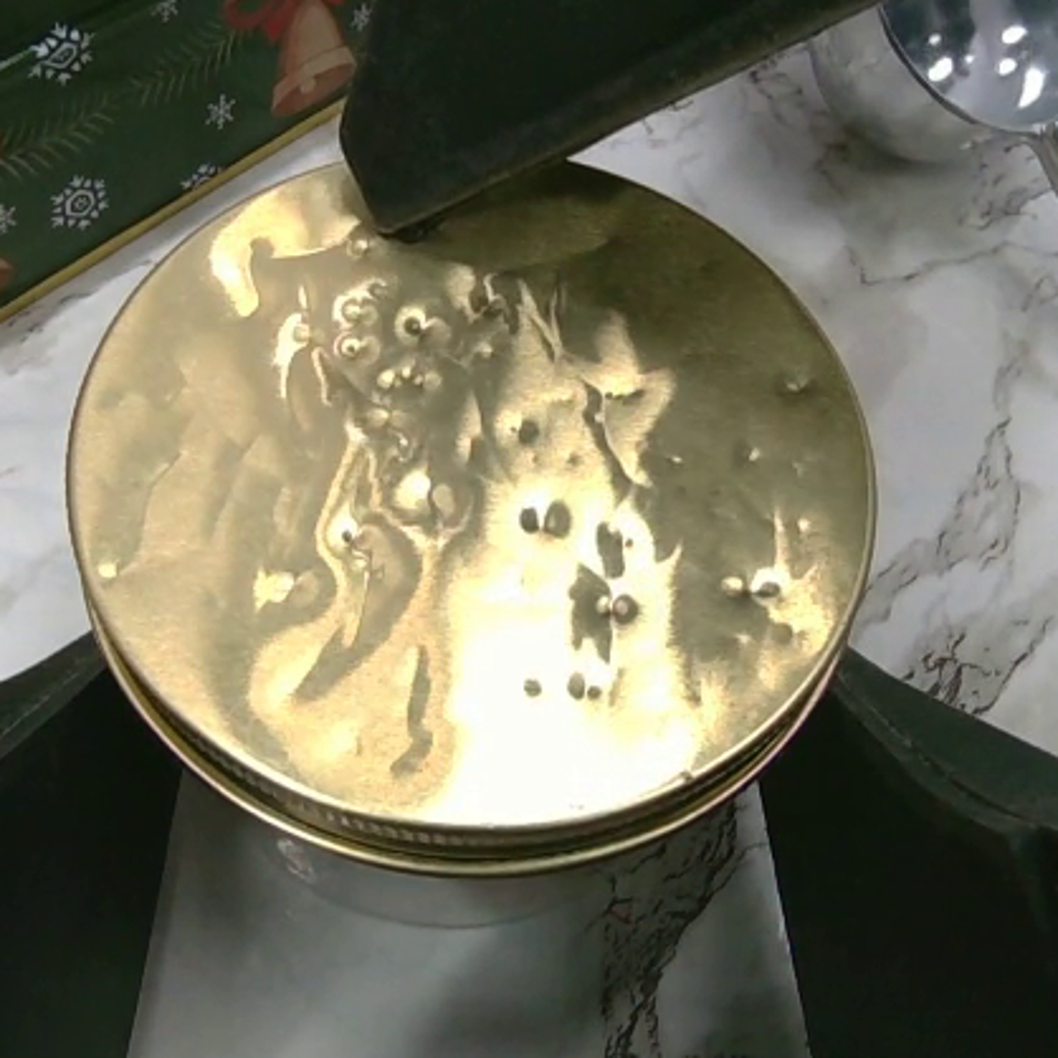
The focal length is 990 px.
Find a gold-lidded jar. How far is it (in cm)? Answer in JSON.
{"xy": [477, 525], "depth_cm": 9.5}
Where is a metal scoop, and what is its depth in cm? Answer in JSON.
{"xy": [975, 56], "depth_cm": 20.0}
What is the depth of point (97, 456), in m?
0.094
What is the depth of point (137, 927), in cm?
10.7
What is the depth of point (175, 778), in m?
0.123
